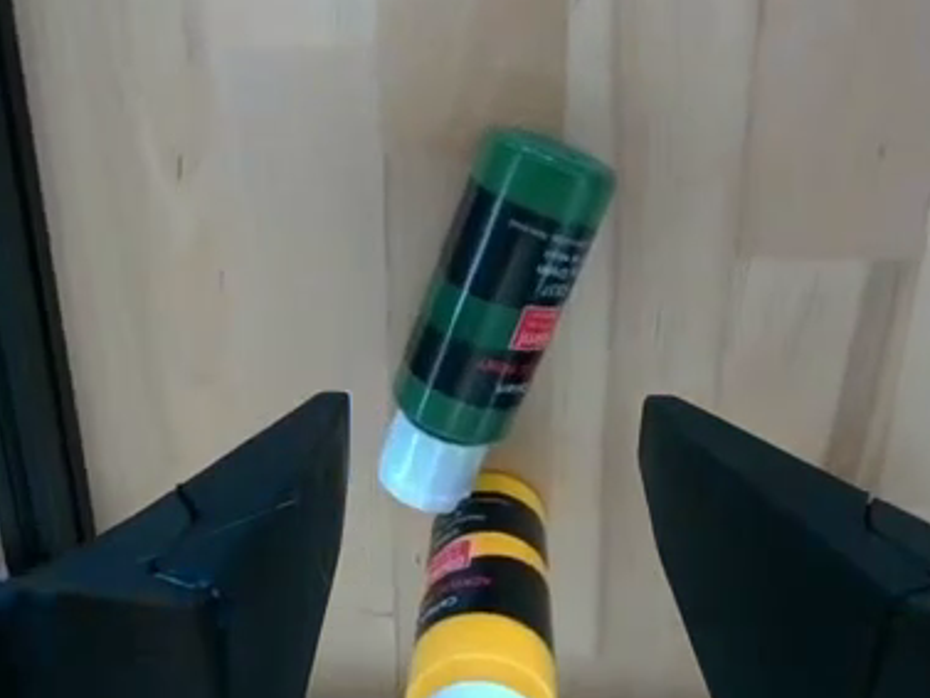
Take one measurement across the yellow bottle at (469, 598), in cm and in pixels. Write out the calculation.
Real span ≈ 3.1 cm
Edges: (423, 598), (548, 598)
Span in the image = 548 − 423 = 125 px
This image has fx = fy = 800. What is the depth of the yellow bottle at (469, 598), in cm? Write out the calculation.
Depth = focal length × real span / span in the image = 800 × 3.1 / 125 = 19.8 cm
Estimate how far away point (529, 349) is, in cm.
19.6
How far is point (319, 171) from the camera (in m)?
0.217
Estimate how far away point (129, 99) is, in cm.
21.6
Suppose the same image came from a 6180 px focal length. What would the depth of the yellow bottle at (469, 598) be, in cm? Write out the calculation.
Depth = focal length × real span / span in the image = 6180 × 3.1 / 125 = 153.3 cm
